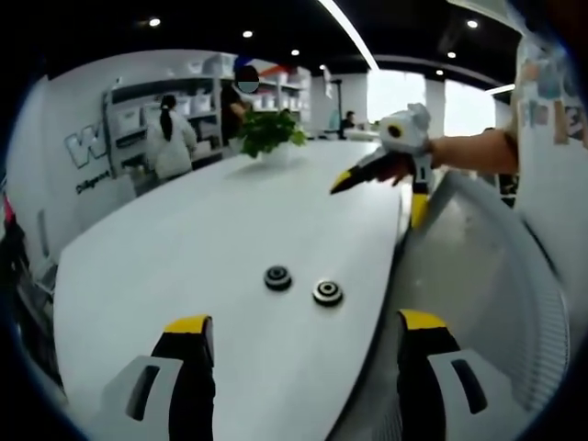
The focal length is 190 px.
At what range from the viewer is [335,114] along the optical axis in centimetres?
190.0

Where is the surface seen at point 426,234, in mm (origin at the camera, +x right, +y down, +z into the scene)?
(235, 16, 311)

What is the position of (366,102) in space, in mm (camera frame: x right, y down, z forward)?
(1654, -3137, 4038)

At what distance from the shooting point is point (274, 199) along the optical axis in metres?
0.596

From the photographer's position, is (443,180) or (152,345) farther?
(443,180)

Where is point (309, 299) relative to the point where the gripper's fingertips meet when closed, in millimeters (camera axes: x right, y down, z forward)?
(9, 49, 159)

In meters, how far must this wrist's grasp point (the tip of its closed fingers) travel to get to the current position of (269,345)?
0.138

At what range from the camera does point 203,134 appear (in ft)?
7.896

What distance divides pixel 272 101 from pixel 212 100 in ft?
4.539

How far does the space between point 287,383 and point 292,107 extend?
4353 mm

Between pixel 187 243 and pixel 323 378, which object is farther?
pixel 187 243

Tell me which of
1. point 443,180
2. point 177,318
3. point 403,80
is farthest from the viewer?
point 403,80

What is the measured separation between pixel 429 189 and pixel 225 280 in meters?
0.357

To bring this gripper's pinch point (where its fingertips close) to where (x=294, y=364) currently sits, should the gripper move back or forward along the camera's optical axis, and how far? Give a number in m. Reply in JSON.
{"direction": "forward", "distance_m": 0.072}

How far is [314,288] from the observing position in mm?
270

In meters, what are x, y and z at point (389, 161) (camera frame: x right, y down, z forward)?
(0.145, -0.107, 0.286)

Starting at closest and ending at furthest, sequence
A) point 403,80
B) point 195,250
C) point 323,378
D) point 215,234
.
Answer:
point 323,378 < point 195,250 < point 215,234 < point 403,80

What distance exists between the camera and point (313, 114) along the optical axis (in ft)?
14.099

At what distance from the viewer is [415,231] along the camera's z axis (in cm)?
34.0

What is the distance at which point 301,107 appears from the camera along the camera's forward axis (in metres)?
3.819

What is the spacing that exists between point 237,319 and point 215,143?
295.2 centimetres

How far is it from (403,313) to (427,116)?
272mm

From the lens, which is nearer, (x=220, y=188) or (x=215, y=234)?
(x=215, y=234)

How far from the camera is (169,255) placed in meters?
0.373

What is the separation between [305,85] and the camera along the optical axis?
3.645m

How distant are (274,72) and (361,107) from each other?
7.820 ft

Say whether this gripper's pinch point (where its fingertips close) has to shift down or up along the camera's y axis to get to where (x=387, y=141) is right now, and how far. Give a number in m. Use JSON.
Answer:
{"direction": "up", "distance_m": 0.193}
